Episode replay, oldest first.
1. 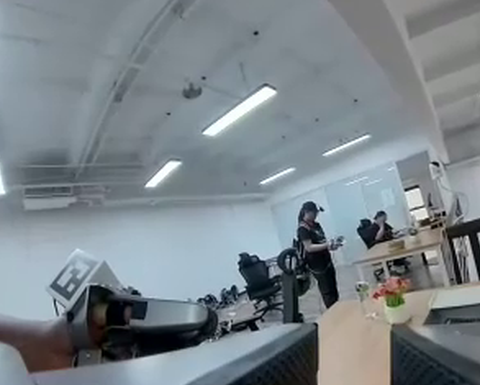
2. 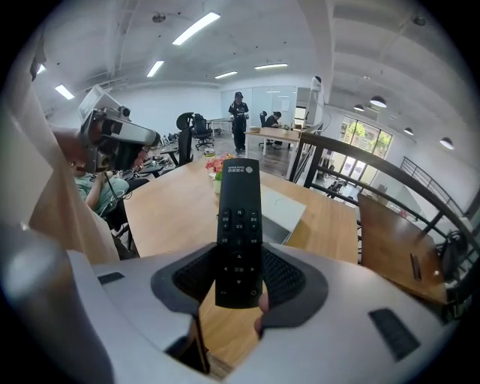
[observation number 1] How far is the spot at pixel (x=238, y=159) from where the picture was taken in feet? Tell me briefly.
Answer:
22.2 feet.
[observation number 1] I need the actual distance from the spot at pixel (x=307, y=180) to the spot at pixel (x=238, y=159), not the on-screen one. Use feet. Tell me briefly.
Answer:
Just about 6.3 feet.
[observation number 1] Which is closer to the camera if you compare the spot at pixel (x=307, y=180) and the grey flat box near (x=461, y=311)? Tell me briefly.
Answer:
That would be the grey flat box near (x=461, y=311).
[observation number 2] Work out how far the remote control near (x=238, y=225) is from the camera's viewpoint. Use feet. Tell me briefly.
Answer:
I'd say 0.3 feet.
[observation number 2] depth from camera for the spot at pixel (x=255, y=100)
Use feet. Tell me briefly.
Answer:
Depth: 14.3 feet.
